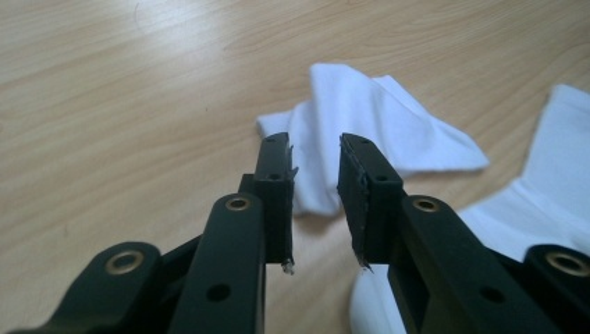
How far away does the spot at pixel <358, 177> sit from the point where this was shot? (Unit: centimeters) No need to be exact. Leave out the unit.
9

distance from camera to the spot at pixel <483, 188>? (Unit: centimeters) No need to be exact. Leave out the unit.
19

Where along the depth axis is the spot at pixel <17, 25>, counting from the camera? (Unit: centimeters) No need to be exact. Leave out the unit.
23

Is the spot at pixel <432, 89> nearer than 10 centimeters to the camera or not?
no

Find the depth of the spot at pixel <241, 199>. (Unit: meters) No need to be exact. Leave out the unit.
0.08

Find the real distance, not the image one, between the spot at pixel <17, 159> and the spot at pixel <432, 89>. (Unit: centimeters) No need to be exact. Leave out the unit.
28

